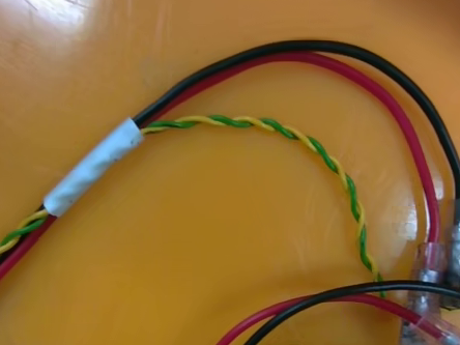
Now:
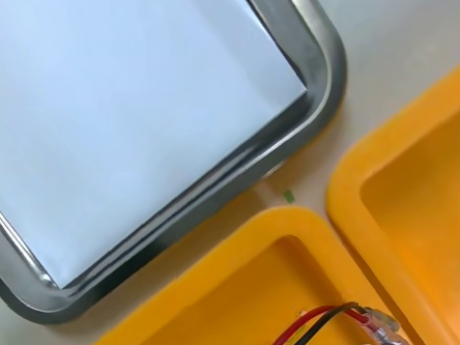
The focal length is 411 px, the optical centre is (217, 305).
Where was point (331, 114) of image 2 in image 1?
out of view
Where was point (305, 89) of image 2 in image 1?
out of view
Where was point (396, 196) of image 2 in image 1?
out of view
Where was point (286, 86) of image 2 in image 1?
out of view
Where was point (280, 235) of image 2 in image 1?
out of view
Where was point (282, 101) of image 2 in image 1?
out of view
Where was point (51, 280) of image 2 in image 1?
out of view
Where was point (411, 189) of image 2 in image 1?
out of view
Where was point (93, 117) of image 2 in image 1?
out of view
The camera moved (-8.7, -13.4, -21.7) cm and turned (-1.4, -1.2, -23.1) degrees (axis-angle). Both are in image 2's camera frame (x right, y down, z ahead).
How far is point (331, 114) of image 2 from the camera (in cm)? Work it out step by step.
Same point in image 1: out of view, so can't triangulate
Estimated depth ≈ 22.1 cm
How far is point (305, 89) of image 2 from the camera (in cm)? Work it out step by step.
Same point in image 1: out of view, so can't triangulate
Estimated depth ≈ 24.2 cm
